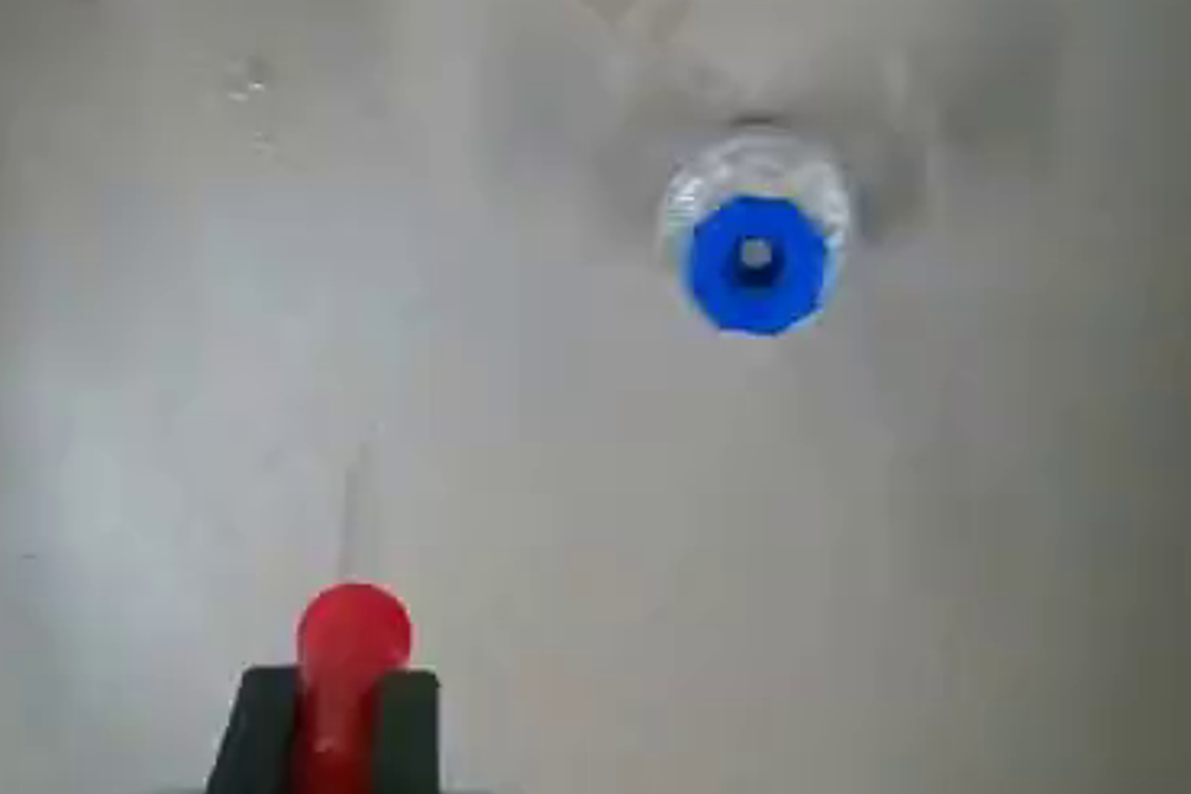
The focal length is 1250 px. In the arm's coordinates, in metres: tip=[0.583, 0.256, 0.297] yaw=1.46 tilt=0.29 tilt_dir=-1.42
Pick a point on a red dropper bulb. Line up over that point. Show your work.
Red dropper bulb: pixel (343, 666)
Spot straight below the gripper: (627, 295)
Gap right in the picture ≈ 0.001 m
Gap up in the picture ≈ 0.010 m (measured in the arm's xy plane; from this camera angle, the point appears below the landing spot)
Picture right, in the arm's axes = (cos(yaw), sin(yaw)) = (cos(1.46), sin(1.46)) = (0.111, 0.994)
Picture up, in the arm's axes = (-sin(yaw), cos(yaw)) = (-0.994, 0.111)
Move = gap right × picture right + gap up × picture up = 0.001 × (0.111, 0.994) + 0.010 × (-0.994, 0.111) = (-0.010, 0.002) m
New position = tip + move = (0.583, 0.256) + (-0.010, 0.002) = (0.573, 0.258) m
Distance to move = √((-0.010)² + 0.002²) = 0.010 m
Lined up before the move (within 0.02 m)? 0.010 < 0.02, so yes
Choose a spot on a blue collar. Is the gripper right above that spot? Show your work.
Blue collar: pixel (756, 253)
Spot straight below the gripper: (627, 295)
Gap right in the picture ≈ 0.044 m
Gap up in the picture ≈ 0.030 m
Picture right, in the arm's axes = (cos(yaw), sin(yaw)) = (cos(1.46), sin(1.46)) = (0.111, 0.994)
Picture up, in the arm's axes = (-sin(yaw), cos(yaw)) = (-0.994, 0.111)
Move = gap right × picture right + gap up × picture up = 0.044 × (0.111, 0.994) + 0.030 × (-0.994, 0.111) = (-0.025, 0.047) m
New position = tip + move = (0.583, 0.256) + (-0.025, 0.047) = (0.558, 0.303) m
Distance to move = √((-0.025)² + 0.047²) = 0.053 m
Lined up (within 0.02 m)? 0.053 ≥ 0.02, so no
